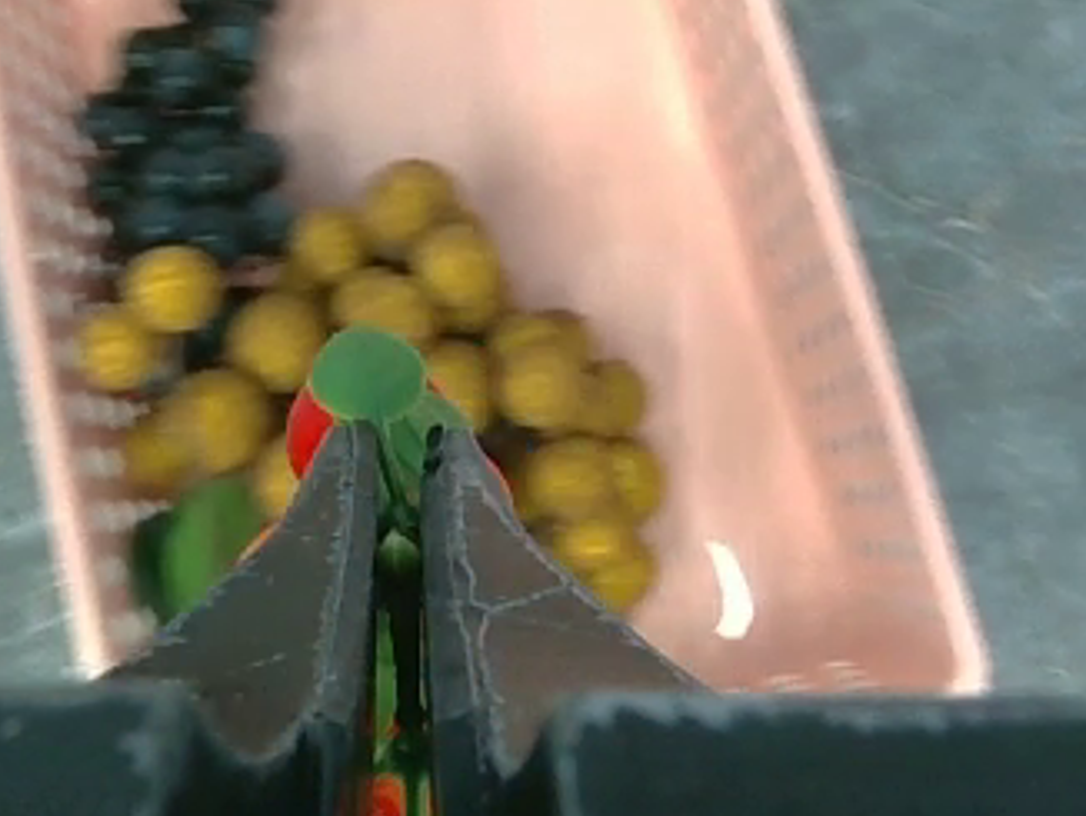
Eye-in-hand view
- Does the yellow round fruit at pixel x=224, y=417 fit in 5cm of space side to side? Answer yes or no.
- Yes
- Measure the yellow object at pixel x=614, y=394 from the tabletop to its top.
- Approx. 6.2cm
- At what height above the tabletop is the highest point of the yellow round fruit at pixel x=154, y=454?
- Approx. 7.2cm
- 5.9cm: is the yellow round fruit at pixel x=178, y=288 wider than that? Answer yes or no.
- No
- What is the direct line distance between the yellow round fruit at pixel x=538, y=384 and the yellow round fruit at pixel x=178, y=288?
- Approx. 9.2cm
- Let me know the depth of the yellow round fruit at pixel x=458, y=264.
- Approx. 32.7cm
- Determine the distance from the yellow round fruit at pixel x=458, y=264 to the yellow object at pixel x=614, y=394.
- Approx. 6.0cm
